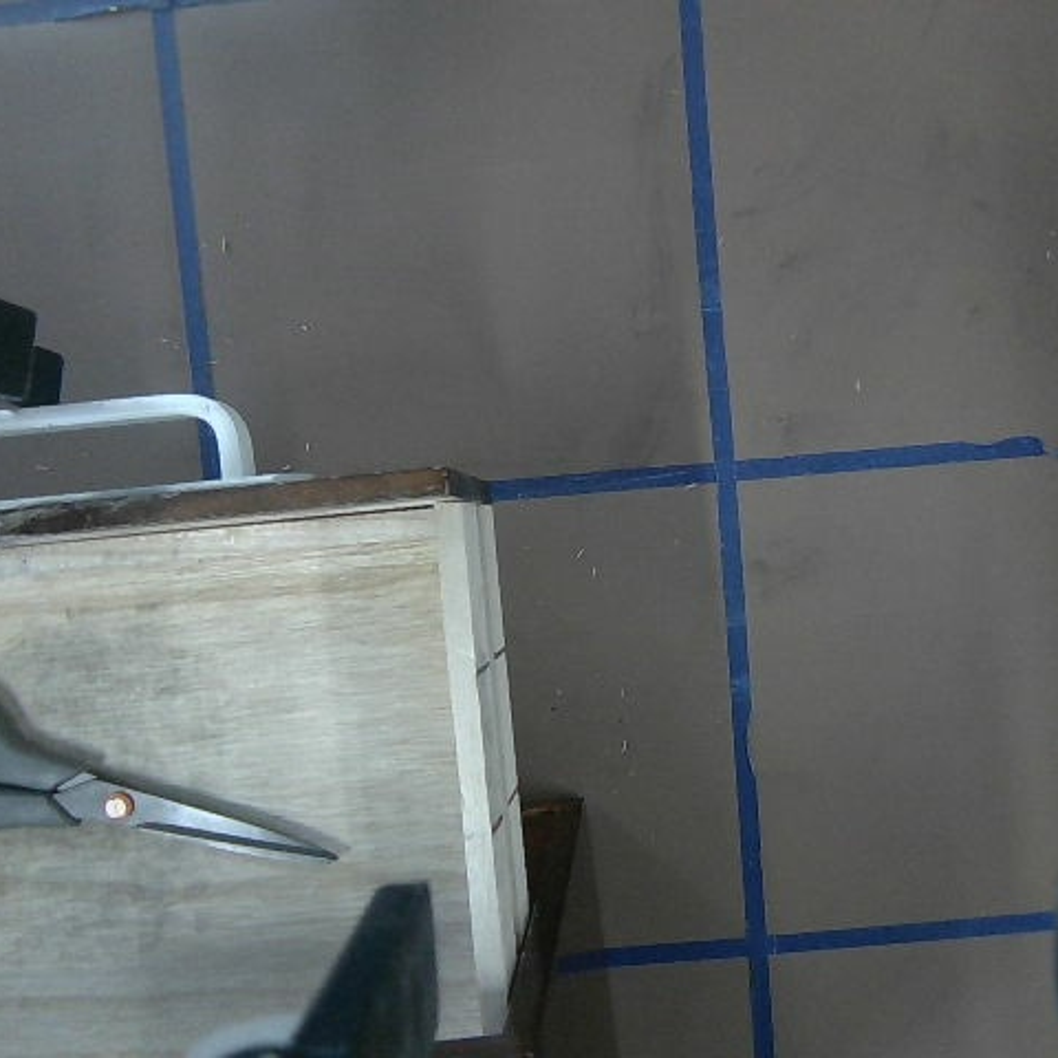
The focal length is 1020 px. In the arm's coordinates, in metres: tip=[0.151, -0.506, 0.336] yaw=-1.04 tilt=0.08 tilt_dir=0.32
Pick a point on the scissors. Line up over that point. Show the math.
Scissors: pixel (12, 781)
Spot straight below the gripper: (682, 630)
Error right in the picture ≈ -0.246 m
Error up in the picture ≈ -0.032 m
Picture right, in the arm's axes = (cos(yaw), sin(yaw)) = (cos(-1.04), sin(-1.04)) = (0.506, -0.862)
Picture up, in the arm's axes = (-sin(yaw), cos(yaw)) = (0.862, 0.506)
Move = error right * picture right + error up * picture up = -0.246 * (0.506, -0.862) + (-0.032) * (0.862, 0.506) = (-0.152, 0.196) m
New position = tip + move = (0.151, -0.506) + (-0.152, 0.196) = (-0.001, -0.310) m
Length of the move = sqrt((-0.152)^2 + 0.196^2) = 0.248 m
Lined up to begin with (within 0.02 m)? 0.248 >= 0.02, so no
